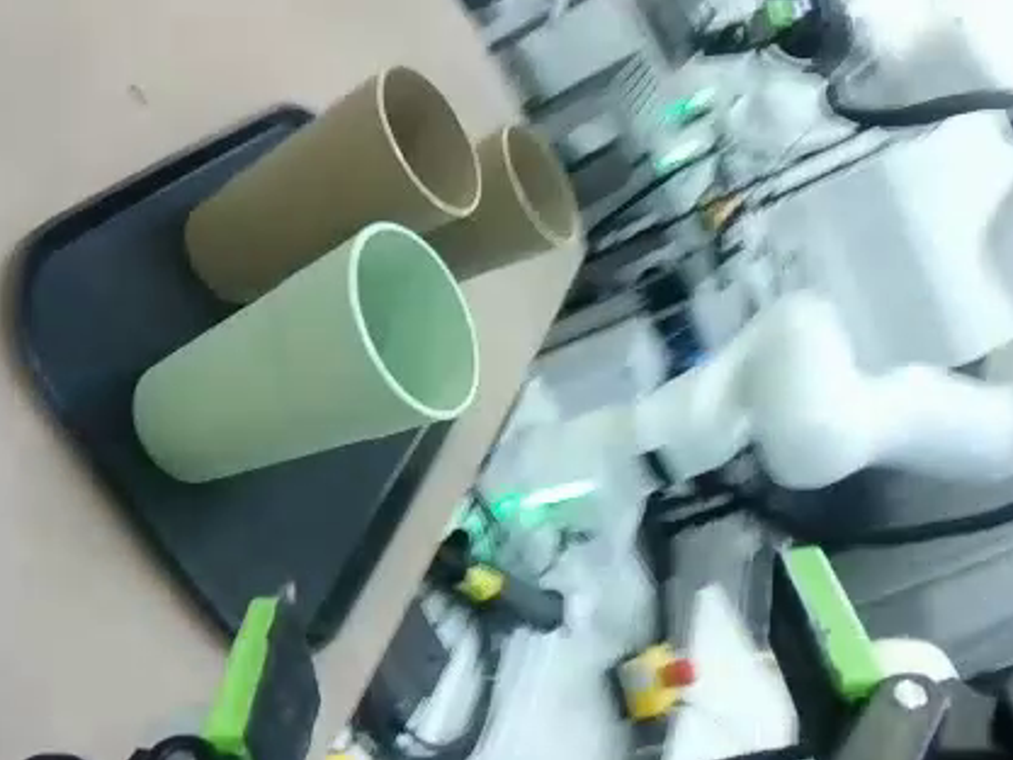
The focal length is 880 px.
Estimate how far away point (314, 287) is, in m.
0.333
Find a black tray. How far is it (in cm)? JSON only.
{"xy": [112, 297], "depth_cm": 40.2}
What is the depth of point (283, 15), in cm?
67.1
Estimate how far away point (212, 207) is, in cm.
45.4
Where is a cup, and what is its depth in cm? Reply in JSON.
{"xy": [355, 348], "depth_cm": 32.0}
